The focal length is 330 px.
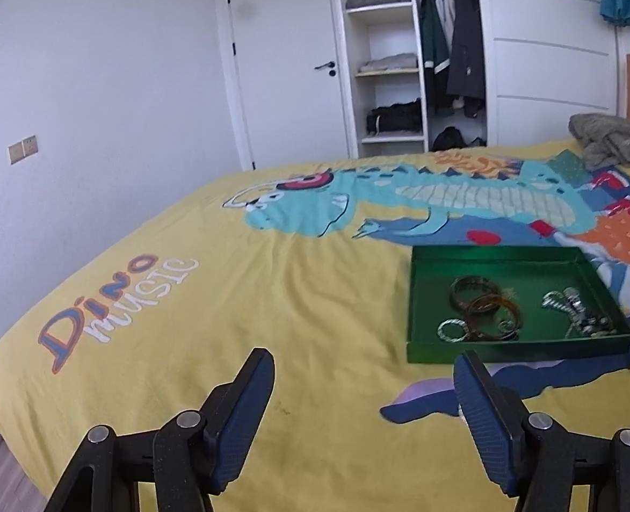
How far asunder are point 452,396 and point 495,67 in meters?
1.569

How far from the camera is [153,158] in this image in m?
1.848

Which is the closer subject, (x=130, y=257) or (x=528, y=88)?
(x=130, y=257)

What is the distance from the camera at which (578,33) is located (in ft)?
3.050

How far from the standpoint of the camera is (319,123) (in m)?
2.281

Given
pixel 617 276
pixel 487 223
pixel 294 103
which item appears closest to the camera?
pixel 617 276

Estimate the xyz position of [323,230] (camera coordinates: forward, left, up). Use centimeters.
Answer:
(69.5, -1.7, 5.4)

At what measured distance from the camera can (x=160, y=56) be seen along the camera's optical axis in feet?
5.654

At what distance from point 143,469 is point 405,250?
54.1cm

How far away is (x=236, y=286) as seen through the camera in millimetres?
571

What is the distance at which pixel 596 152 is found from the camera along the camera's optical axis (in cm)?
65.4

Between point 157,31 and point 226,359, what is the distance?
2244 mm

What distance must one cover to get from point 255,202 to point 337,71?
62.00 inches

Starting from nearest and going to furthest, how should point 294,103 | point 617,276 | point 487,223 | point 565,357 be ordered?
point 565,357 → point 617,276 → point 487,223 → point 294,103

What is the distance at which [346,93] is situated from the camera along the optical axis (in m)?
1.580

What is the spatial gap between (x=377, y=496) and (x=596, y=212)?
730mm

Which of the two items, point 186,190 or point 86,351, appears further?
point 186,190

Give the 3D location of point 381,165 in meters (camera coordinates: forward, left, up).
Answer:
(1.094, -0.222, 0.314)

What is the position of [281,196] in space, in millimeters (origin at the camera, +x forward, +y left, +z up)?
(959, 101, 172)

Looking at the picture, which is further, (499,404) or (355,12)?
(355,12)

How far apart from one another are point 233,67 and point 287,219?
2.138 metres

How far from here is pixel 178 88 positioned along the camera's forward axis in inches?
76.16

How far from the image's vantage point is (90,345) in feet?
1.525
